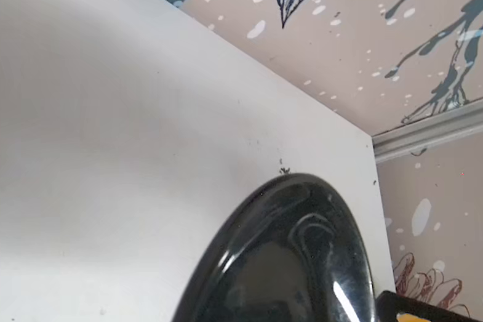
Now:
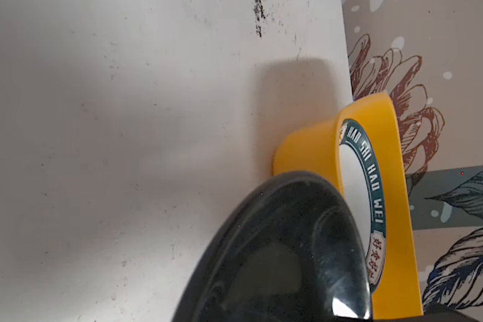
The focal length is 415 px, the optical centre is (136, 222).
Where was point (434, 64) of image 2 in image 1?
[474, 289]
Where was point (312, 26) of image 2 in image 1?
hidden
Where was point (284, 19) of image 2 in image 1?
hidden
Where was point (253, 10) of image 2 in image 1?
hidden
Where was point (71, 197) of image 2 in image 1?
out of view
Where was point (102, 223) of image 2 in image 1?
out of view
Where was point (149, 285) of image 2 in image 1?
out of view
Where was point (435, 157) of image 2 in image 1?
out of view
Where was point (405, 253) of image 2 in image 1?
out of view
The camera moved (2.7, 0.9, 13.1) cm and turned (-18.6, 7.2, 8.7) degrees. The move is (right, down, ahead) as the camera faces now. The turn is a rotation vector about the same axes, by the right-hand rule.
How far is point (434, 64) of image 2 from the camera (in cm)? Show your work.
Match in image 1: (474, 289)
Lens distortion: small, but non-square pixels can throw off triangulation
Depth ≈ 61.5 cm
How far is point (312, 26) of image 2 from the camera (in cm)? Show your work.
Match in image 1: hidden, so can't triangulate
Depth ≈ 54.0 cm
